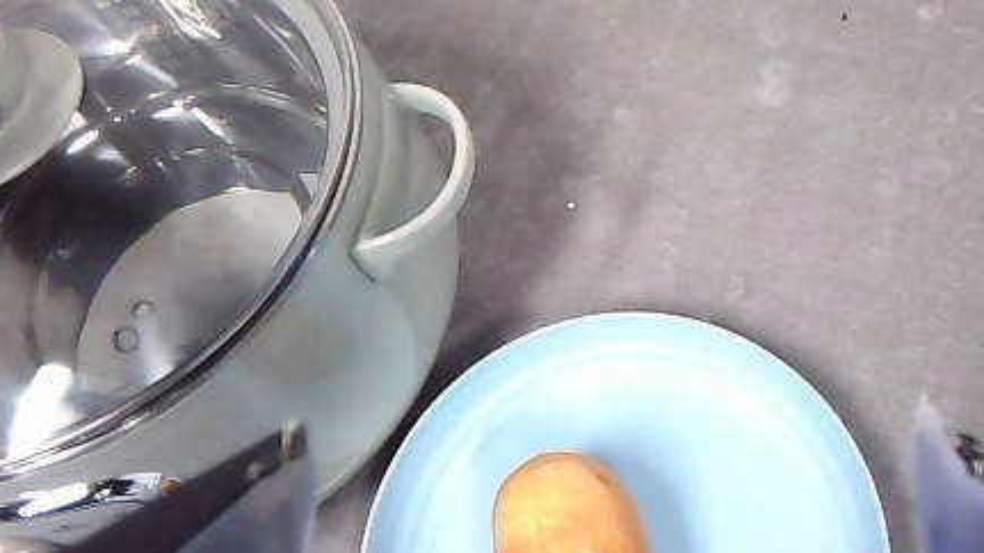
How far forward until the jaws are level with the light-blue plate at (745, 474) in mm? Roughly 240 mm.
How much up or down, in tool terms, separates the jaws' aim from the light-blue plate in mm? About 162 mm down.
I need the distance from the fingertips to the handle at (380, 254). Give it in mm. That's about 239 mm.
to reach the lid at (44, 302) do the jaws go right? Answer yes or no. no
Find the left/right offset of the light-blue plate relative to the tips of the gripper. Give it in mm. Looks like 52 mm right.
What's the z-distance of the lid from the camera in mm? Roughly 473 mm.
